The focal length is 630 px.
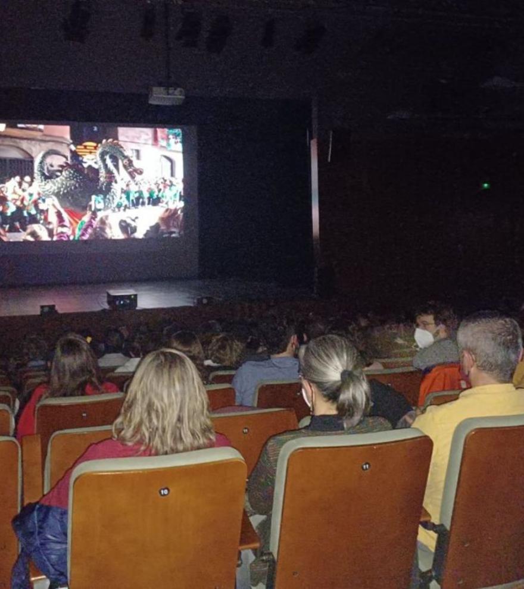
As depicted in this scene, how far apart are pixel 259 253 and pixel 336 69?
13.7ft

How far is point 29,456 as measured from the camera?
2248mm

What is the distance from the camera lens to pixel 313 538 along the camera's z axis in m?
1.73

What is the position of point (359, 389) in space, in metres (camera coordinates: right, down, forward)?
(0.30, 0.30, 1.97)

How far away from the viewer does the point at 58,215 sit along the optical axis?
11.5m

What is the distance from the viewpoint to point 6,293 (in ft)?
37.1

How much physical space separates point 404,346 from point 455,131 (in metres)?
7.01

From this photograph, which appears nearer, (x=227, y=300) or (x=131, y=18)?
(x=131, y=18)

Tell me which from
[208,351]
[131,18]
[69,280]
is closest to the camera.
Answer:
[208,351]

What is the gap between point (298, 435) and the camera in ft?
6.17

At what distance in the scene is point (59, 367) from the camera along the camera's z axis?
308cm

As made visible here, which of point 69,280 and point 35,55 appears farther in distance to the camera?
point 69,280

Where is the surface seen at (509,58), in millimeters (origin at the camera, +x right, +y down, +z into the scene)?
(3496, -3344, 8953)

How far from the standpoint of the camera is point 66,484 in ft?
5.56

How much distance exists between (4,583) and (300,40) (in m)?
7.30

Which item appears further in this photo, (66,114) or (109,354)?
(66,114)

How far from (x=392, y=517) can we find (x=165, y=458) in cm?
70

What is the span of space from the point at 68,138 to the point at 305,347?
996 centimetres

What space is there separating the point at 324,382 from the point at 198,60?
7.74 meters

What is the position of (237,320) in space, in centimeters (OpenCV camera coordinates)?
(-26, 28, 676)

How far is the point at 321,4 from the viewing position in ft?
23.6

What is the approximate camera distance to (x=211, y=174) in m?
12.3

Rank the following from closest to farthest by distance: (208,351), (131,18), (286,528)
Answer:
(286,528) → (208,351) → (131,18)
